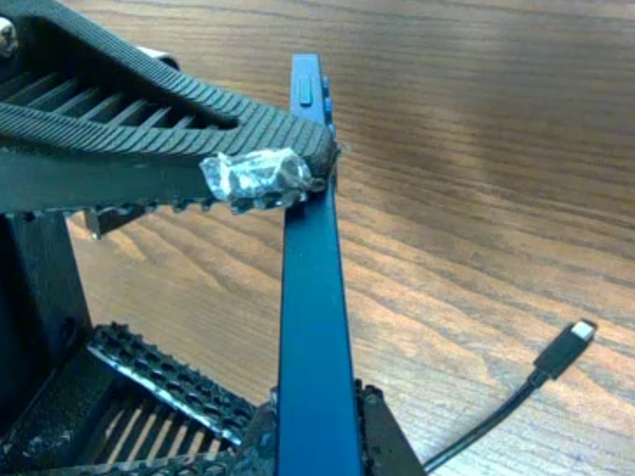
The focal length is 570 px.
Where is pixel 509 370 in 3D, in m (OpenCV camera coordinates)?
(0.089, 0.061, 0.264)

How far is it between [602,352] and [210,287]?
0.22 m

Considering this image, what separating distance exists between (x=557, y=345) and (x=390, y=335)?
0.08 m

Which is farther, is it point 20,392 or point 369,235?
point 369,235

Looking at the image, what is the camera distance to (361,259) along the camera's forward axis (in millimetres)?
317

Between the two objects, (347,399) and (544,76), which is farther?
(544,76)

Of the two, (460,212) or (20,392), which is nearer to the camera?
(20,392)

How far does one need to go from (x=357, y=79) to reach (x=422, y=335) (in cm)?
16.3

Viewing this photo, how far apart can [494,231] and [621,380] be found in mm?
87

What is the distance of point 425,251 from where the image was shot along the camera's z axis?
300 millimetres

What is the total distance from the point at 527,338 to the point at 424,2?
0.683ft

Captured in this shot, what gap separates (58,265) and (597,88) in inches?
10.24

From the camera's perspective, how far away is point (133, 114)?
0.09 metres

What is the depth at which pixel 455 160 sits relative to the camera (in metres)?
0.31

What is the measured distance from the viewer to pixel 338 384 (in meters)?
0.07

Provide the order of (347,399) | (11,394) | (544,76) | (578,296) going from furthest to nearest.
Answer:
(544,76) → (578,296) → (11,394) → (347,399)

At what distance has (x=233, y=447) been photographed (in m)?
0.14

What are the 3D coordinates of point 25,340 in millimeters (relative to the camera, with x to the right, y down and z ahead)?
(-72, 25, 137)

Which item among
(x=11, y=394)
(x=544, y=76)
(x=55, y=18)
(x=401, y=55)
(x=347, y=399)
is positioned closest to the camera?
(x=347, y=399)

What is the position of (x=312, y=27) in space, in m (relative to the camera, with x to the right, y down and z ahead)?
(-0.004, -0.142, 0.383)

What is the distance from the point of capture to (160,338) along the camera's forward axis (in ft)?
1.21

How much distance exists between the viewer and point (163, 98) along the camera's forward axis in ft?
0.31

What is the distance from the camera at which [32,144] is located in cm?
7.1
